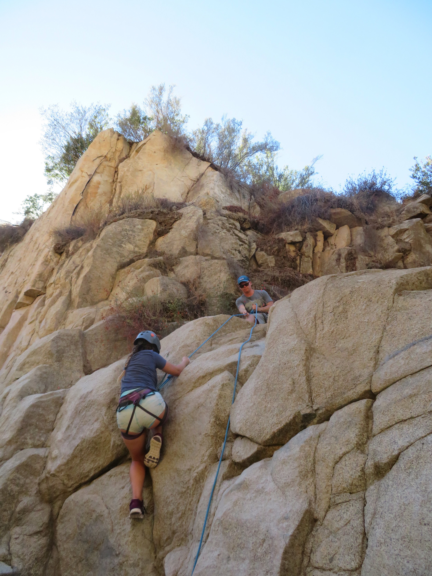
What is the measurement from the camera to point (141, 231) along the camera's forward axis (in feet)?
36.5

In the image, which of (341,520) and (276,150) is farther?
(276,150)

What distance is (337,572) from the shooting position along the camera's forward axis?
2588mm

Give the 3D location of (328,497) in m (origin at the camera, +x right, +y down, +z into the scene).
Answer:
(0.86, 1.60, 2.99)

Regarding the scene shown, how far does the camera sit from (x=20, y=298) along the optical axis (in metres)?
11.9

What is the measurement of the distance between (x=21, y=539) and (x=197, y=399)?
240cm

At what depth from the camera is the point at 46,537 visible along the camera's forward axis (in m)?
4.34

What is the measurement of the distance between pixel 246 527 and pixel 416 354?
1.97 m

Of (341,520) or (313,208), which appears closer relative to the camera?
(341,520)

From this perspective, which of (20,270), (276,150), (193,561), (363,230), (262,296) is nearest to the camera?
(193,561)

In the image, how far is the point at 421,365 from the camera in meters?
3.18

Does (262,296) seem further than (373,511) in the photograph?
Yes

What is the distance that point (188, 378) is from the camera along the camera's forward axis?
16.2 feet

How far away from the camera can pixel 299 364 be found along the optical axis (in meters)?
3.98

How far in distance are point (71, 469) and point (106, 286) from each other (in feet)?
19.5

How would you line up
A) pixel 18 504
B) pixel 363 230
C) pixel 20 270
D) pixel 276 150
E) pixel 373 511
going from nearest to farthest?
pixel 373 511, pixel 18 504, pixel 363 230, pixel 20 270, pixel 276 150

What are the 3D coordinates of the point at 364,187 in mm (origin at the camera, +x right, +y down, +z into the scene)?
(4879, -3304, 12891)

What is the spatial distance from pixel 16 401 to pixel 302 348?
446 centimetres

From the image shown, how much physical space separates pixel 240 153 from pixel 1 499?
52.6ft

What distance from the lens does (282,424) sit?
366 centimetres

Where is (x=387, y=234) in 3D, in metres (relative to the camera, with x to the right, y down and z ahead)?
(4.76, -1.47, 10.88)

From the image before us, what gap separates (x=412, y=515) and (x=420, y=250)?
30.0 feet

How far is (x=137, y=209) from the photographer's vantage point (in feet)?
38.7
